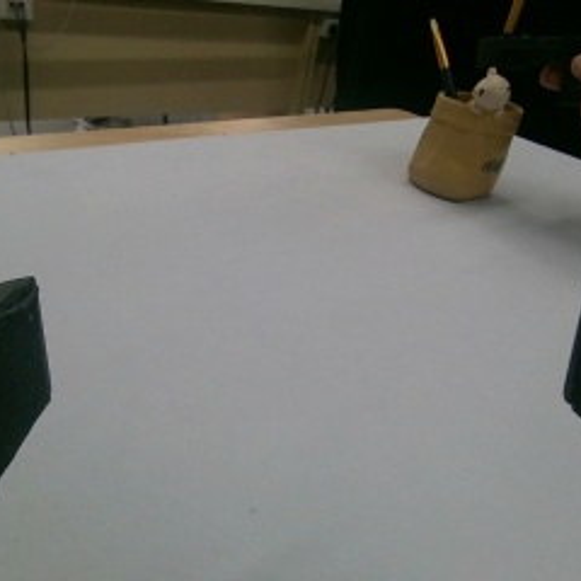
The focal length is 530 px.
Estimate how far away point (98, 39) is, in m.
1.517
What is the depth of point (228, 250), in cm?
32.9
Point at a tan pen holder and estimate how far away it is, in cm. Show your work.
Position in the image: (461, 153)
Opposite edges: (443, 198), (477, 112)
Apparent span = √((477 - 443)² + (198 - 112)²) = 92 px
Actual span ≈ 7.2 cm
Distance = focal length × actual span / apparent span = 530 × 7.2 / 92 = 41.5 cm
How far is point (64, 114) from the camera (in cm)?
157.1
